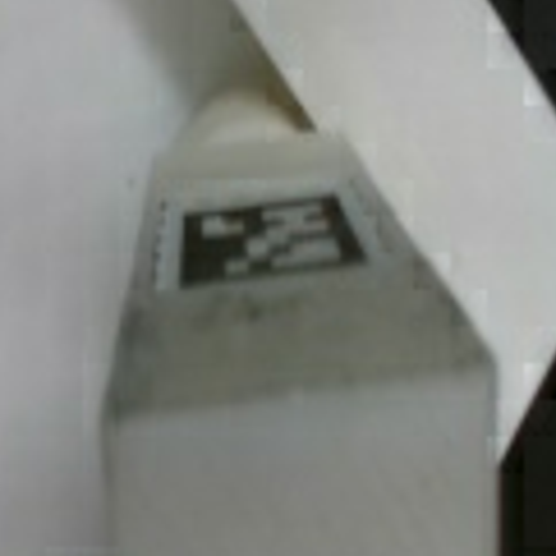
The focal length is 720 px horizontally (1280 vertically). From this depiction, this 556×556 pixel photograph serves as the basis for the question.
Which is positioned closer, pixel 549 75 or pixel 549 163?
pixel 549 163

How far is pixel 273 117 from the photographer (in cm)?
13.1

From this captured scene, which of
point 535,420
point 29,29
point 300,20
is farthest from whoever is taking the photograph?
point 535,420

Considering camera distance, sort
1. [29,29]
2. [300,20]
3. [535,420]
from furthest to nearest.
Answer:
[535,420] > [29,29] > [300,20]

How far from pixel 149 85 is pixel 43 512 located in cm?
5.6

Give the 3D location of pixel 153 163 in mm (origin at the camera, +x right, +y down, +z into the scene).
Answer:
(-22, -12, 130)

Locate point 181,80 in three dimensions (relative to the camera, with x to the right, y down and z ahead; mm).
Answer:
(-19, -22, 140)

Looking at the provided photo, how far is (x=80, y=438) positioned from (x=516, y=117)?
92 millimetres

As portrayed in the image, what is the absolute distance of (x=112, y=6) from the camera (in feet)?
0.449

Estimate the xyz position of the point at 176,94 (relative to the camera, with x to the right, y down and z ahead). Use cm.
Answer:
(-2.0, -2.0, 14.1)

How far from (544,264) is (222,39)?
0.063 metres

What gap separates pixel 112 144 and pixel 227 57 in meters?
0.025

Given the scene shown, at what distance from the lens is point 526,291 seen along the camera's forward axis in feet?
0.420

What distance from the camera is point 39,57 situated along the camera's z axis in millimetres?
137

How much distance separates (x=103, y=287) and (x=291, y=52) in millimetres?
52

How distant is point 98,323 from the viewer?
14.6 cm

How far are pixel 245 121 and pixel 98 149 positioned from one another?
0.031m

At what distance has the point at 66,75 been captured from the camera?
0.452 ft

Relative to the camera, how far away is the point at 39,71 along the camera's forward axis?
13.7cm

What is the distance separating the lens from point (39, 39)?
13.6 centimetres

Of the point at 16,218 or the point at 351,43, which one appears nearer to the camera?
the point at 351,43

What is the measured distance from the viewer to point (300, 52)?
11.7 cm

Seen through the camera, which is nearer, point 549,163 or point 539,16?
point 549,163
